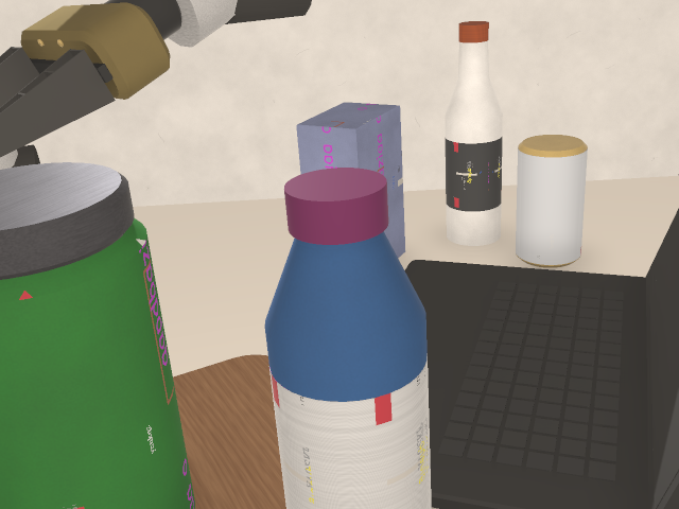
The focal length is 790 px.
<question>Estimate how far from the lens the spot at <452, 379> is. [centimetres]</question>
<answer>60.3</answer>
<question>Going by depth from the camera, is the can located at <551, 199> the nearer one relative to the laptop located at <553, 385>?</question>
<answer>No.</answer>
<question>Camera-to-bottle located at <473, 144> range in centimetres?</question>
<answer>81.3</answer>
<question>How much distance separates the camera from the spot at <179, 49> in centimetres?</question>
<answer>108.6</answer>
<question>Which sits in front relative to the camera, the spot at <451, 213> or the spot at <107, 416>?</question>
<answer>spot at <107, 416></answer>
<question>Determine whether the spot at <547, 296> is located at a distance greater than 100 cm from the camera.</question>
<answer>No.</answer>
